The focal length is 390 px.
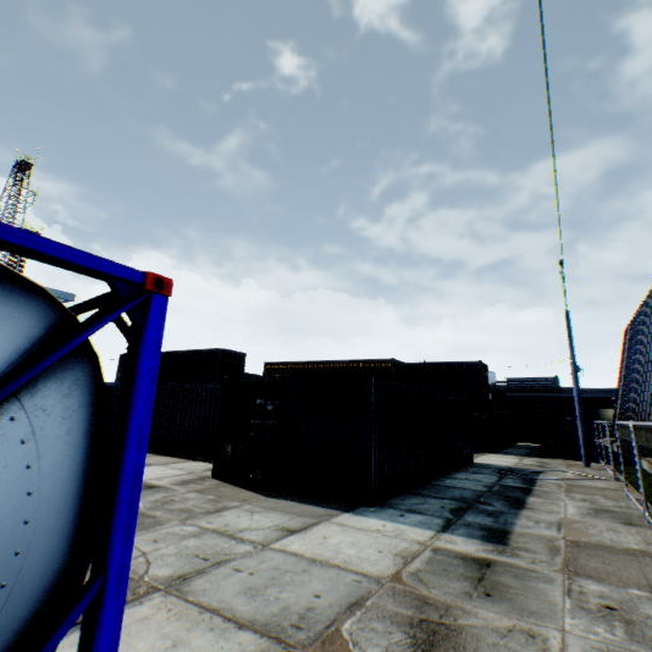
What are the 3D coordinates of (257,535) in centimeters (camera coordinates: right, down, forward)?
(-122, 358, 690)

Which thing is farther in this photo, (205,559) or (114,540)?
(205,559)

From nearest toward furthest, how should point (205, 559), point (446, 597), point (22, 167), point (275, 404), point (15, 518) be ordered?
point (15, 518) → point (446, 597) → point (205, 559) → point (275, 404) → point (22, 167)

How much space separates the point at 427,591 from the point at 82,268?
213 inches

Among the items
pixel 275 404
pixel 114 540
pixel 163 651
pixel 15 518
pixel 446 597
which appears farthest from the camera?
pixel 275 404

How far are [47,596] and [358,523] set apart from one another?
6671 mm

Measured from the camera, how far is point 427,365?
30660 mm

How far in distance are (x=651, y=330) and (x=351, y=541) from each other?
92.0 feet

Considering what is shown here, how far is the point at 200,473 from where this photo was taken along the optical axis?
12.6 meters

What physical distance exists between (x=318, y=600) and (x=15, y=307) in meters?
4.52

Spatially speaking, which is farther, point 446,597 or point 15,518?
point 446,597

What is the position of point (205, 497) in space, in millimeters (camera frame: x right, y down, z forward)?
(-2891, 4038, 9394)

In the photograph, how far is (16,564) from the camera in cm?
200

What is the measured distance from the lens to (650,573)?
20.7 ft

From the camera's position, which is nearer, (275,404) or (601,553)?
(601,553)

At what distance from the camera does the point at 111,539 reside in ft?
7.82

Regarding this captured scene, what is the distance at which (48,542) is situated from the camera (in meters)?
2.16

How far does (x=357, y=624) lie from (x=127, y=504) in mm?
3108

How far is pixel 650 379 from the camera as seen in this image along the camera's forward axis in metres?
24.2

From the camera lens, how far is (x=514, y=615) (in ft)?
15.4

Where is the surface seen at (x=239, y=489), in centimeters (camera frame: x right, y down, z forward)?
(-233, 430, 1056)

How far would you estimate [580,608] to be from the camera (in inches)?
196

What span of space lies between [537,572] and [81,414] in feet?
21.7
